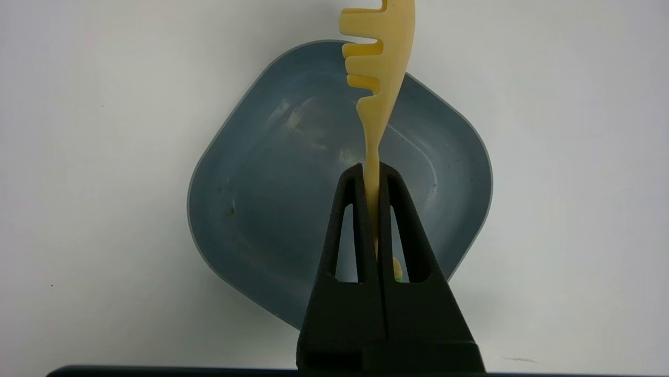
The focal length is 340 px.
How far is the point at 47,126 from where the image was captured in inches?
6.85

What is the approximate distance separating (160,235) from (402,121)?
5.71 inches

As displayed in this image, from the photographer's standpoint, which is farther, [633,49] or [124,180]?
[633,49]

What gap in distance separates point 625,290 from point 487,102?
0.15 m

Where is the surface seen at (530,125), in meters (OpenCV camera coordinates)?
(0.119, -0.040, 0.207)

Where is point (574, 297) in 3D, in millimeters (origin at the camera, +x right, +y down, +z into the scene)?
(147, 66, 208)

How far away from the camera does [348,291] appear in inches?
3.12

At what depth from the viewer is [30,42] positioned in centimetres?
17.4

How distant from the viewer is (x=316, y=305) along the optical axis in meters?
0.07

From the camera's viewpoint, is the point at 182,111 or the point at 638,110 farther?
the point at 638,110

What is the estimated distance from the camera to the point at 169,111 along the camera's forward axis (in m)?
0.18

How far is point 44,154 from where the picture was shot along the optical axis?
17.3cm

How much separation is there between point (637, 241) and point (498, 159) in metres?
0.11

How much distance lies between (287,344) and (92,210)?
12.5cm

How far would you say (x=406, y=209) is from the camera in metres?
0.11

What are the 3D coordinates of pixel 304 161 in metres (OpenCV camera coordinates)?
(-0.018, -0.016, 0.185)

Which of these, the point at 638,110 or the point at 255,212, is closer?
the point at 255,212

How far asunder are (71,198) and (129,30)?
94 mm

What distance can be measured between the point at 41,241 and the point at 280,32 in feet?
0.55

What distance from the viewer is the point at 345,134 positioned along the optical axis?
0.615 ft

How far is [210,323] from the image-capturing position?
0.596ft
